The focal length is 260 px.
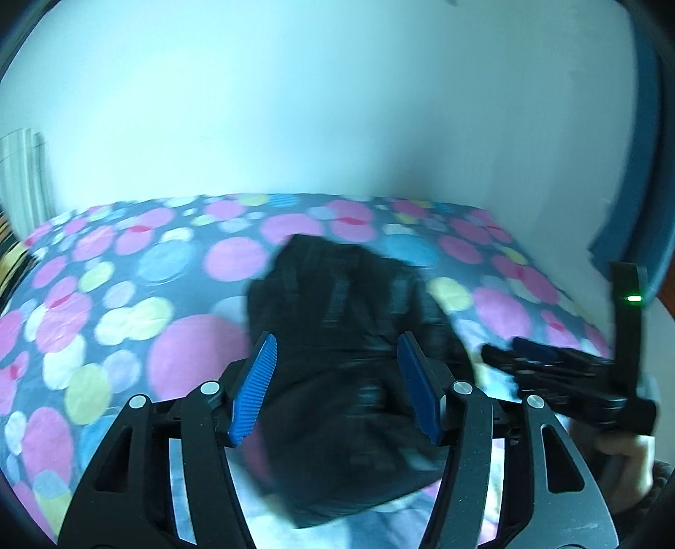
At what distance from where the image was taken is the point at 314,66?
58.2 cm

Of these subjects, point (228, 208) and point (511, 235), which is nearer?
point (228, 208)

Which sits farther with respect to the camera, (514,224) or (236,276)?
(514,224)

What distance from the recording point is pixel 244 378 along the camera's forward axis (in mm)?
77

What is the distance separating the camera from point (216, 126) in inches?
24.61

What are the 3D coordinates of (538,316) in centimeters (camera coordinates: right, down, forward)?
(47.1, 10.4, 47.7)

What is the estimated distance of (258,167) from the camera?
2.420 feet

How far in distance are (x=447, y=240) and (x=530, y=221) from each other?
403mm

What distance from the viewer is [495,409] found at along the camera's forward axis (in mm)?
64

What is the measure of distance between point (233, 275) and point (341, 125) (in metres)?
0.558

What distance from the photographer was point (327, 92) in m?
0.640

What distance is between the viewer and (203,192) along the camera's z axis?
0.737 m

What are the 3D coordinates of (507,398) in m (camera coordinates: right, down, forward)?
(0.262, 0.195, 0.306)

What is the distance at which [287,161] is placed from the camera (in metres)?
0.747

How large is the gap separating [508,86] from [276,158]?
0.959 meters

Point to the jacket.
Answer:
[338, 359]

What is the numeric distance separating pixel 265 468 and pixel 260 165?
2.524 ft

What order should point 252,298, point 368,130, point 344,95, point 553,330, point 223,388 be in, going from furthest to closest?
point 368,130 > point 344,95 > point 553,330 > point 252,298 > point 223,388
